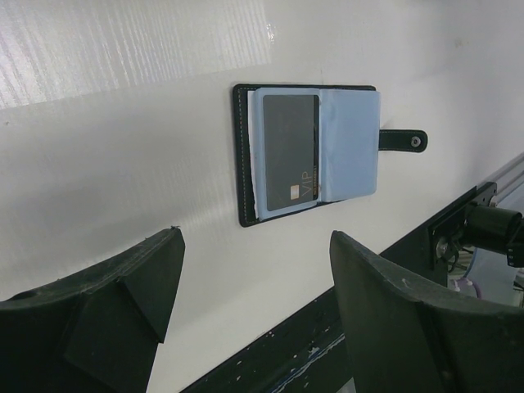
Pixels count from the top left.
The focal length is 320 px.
Estimate the position of the grey credit card with respect to the gripper's fingertips: three numbers x, y, z in inches, camera axes x right, y down, z forward.
Answer:
(0.9, -3.1, 3.6)
